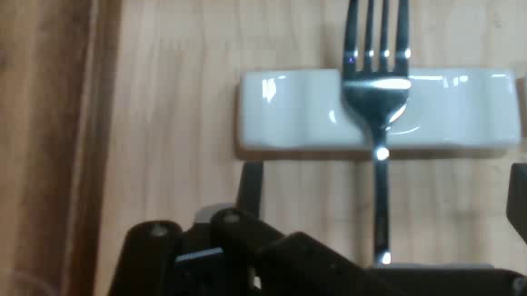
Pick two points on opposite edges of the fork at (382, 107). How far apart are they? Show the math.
Physical size ≈ 2.3 cm
Edge pixels: (348, 107), (404, 107)
Apparent size = 404 - 348 = 56 px
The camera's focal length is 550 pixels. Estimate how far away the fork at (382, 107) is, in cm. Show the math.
Distance = focal length * physical size / apparent size = 550 * 2.3 / 56 = 22.6 cm
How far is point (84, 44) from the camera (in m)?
0.120
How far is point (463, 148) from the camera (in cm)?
22.3
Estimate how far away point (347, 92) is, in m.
0.225
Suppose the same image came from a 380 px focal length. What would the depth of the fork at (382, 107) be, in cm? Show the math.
Distance = focal length * physical size / apparent size = 380 * 2.3 / 56 = 15.6 cm
